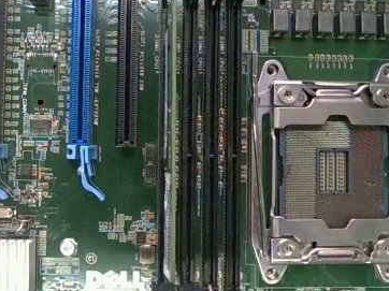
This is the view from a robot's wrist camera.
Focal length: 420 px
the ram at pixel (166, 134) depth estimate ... 19 cm
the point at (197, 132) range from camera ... 20 cm
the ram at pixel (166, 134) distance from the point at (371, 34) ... 11 cm
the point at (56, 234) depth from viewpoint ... 19 cm
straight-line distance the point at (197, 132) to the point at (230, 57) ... 4 cm
